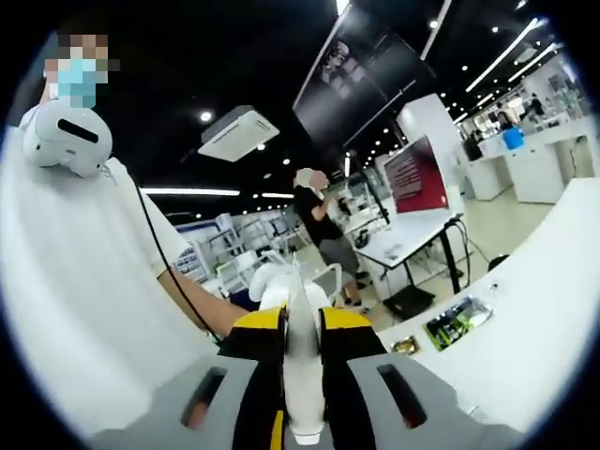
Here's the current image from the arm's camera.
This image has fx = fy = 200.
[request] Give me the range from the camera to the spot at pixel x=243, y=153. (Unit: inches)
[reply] roughly 116.3 inches
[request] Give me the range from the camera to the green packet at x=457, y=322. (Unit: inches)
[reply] roughly 11.4 inches
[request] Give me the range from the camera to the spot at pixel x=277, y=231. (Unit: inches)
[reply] roughly 237.0 inches
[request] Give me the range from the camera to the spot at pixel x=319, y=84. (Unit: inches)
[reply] roughly 24.5 inches
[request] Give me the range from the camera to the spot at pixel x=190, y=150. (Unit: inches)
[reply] roughly 103.2 inches
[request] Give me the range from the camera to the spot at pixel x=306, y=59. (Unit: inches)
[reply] roughly 70.5 inches
